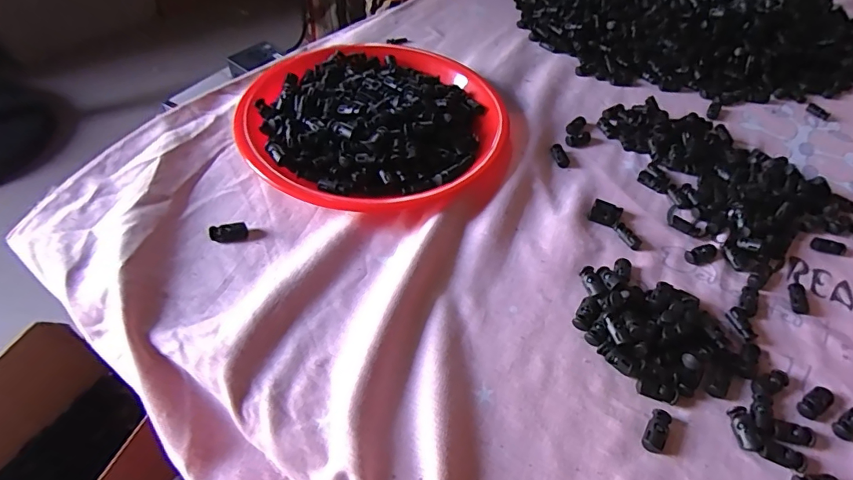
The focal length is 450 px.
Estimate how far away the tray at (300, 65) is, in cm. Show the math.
Opposite edges: (233, 128), (508, 128)
Real size ≈ 28.6 cm
Size in the image = 508 - 233 = 275 px
Depth = focal length * real size / size in the image = 450 * 28.6 / 275 = 46.8 cm
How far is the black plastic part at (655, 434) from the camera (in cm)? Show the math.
Opposite edges: (664, 410), (649, 452)
Real size ≈ 3.0 cm
Size in the image = sqrt((664 - 649)^2 + (452 - 410)^2) = 45 px
Depth = focal length * real size / size in the image = 450 * 3.0 / 45 = 30.0 cm
